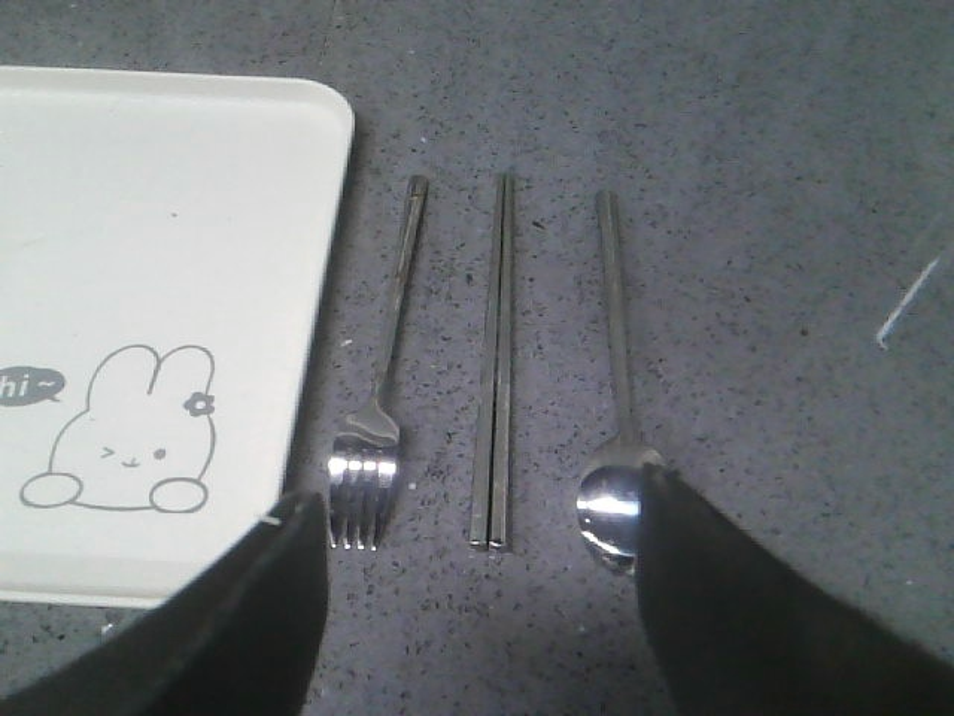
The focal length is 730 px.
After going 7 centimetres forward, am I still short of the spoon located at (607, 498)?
Yes.
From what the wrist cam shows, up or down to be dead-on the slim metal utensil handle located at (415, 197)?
That's a move up.
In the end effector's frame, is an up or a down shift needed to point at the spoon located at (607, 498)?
It's down in the gripper's frame.
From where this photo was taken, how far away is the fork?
It's roughly 28.2 centimetres from the lens.
